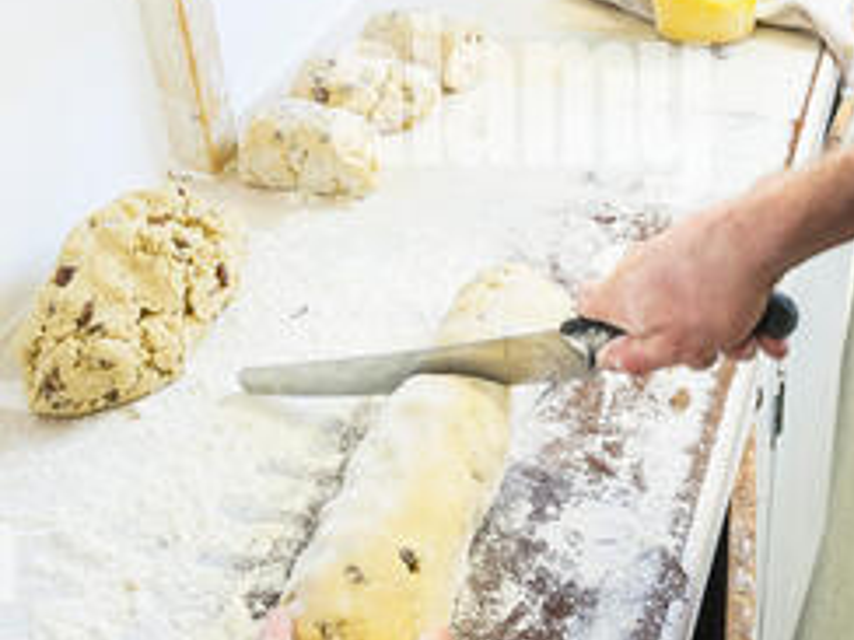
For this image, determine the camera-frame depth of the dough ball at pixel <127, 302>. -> The distance between the lens and the dough ball at pixel <127, 302> is 114.0cm.
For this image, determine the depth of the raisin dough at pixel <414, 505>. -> The distance between the lens and the raisin dough at pixel <414, 505> is 98.9cm.
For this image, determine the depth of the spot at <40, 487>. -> The distance between the lens and the spot at <40, 487> is 107.4cm.
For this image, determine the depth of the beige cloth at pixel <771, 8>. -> The distance between the lens and the beige cloth at pixel <771, 8> is 156.6cm.
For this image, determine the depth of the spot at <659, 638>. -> The distance between the lens and the spot at <659, 638> is 97.2cm.
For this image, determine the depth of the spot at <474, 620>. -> The distance between the lens and the spot at <474, 620> is 98.4cm.
